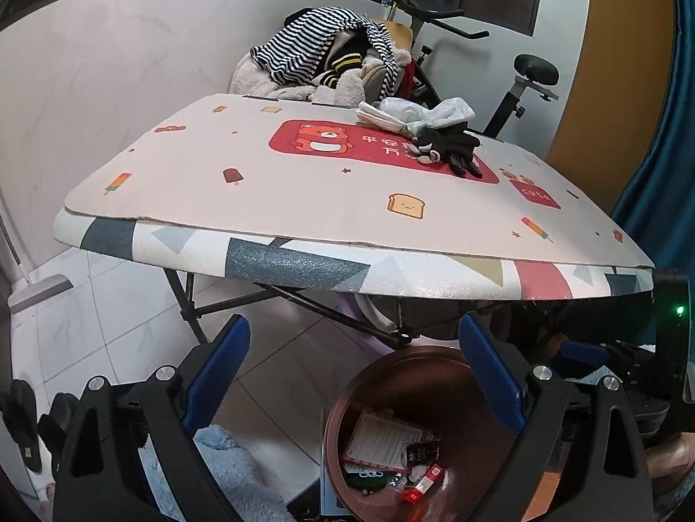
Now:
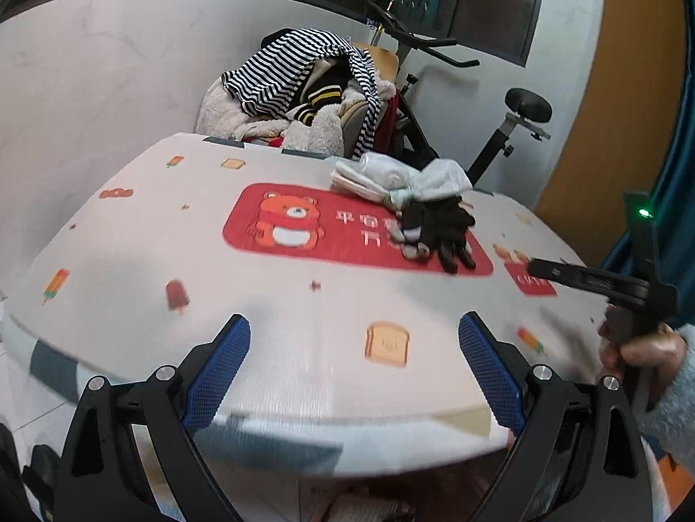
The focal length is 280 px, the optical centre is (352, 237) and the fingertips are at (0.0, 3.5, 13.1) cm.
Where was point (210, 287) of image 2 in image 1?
[260, 171]
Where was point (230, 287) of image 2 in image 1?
[276, 171]
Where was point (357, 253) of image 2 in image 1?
[380, 158]
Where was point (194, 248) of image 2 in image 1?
[246, 152]
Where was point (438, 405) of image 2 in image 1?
[452, 250]
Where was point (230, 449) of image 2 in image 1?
[274, 261]
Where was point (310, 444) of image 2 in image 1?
[343, 259]
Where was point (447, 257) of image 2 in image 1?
[456, 165]
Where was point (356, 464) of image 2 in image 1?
[382, 279]
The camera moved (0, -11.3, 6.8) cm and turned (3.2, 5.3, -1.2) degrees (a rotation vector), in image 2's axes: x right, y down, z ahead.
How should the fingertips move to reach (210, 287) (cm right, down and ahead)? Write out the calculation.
Match in image 1: (260, 171)
Lens distortion: too large to triangulate
Estimated depth ≈ 24.2 cm
Right of the camera ≈ -13.7 cm
Down from the camera ≈ 4.8 cm
From the fingertips = (right, down, depth) - fingertips = (-13.7, 4.8, 24.2) - (0.0, 3.5, 13.1) = (-13.7, 1.3, 11.1) cm
Is that point where the fingertips would close? no
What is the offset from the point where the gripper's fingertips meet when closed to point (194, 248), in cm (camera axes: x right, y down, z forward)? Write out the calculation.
Match in image 1: (246, 152)
Lens distortion: too large to triangulate
Estimated depth ≈ 27.7 cm
Right of the camera ≈ -17.6 cm
Down from the camera ≈ 1.2 cm
From the fingertips = (right, down, depth) - fingertips = (-17.6, 1.2, 27.7) - (0.0, 3.5, 13.1) = (-17.6, -2.3, 14.6) cm
Is that point where the fingertips would close? no
